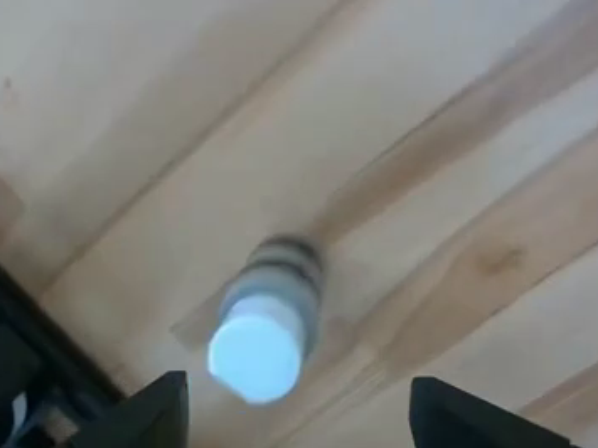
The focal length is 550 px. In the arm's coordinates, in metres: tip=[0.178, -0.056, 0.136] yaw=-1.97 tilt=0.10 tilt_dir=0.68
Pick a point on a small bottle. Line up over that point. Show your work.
Small bottle: at (263, 341)
Spot straight below the gripper: (302, 304)
Error right in the picture ≈ -0.011 m
Error up in the picture ≈ -0.006 m
Picture right, in the arm's axes = (cos(yaw), sin(yaw)) = (cos(-1.97), sin(-1.97)) = (-0.389, -0.921)
Picture up, in the arm's axes = (-sin(yaw), cos(yaw)) = (0.921, -0.389)
Move = error right × picture right + error up × picture up = -0.011 × (-0.389, -0.921) + (-0.006) × (0.921, -0.389) = (-0.001, 0.012) m
Target = tip + move = (0.178, -0.056) + (-0.001, 0.012) = (0.177, -0.044) m
Distance to move = √((-0.001)² + 0.012²) = 0.012 m
Already lined up (within 0.02 m)? 0.012 < 0.02, so yes
